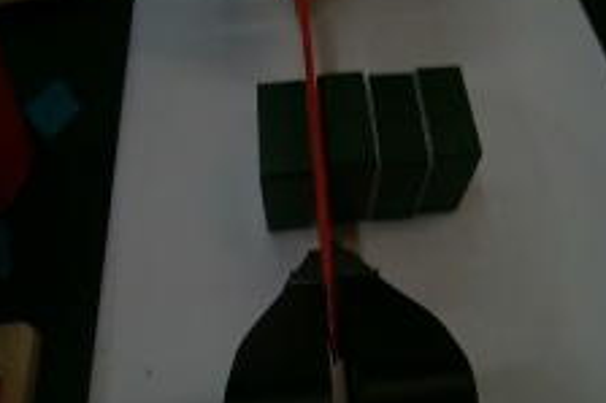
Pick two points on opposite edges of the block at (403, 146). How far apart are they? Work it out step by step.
True span: about 1.8 cm
Edge pixels: (380, 146), (426, 146)
Span in the image = 426 - 380 = 46 px
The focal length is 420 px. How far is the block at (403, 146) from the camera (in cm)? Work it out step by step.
Distance = focal length * true span / span in the image = 420 * 1.8 / 46 = 16.4 cm
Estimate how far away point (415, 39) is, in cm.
23.8
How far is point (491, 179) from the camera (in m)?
0.200
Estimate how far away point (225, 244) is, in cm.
18.6
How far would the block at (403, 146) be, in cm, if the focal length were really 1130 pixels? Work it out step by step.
Distance = focal length * true span / span in the image = 1130 * 1.8 / 46 = 44.2 cm
